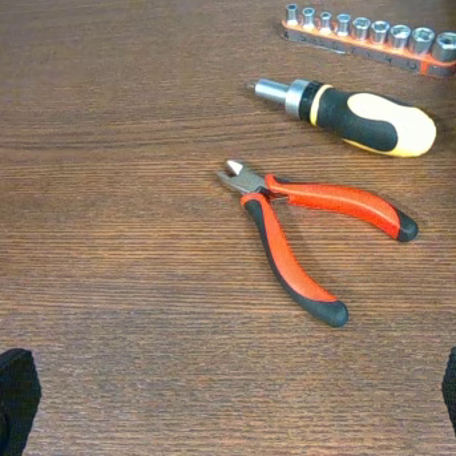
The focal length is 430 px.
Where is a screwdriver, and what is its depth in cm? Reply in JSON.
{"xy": [383, 125], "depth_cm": 22.6}
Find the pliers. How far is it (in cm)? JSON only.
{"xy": [347, 201], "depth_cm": 22.1}
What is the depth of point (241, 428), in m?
0.182
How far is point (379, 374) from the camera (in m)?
0.187
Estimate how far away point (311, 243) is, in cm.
22.4
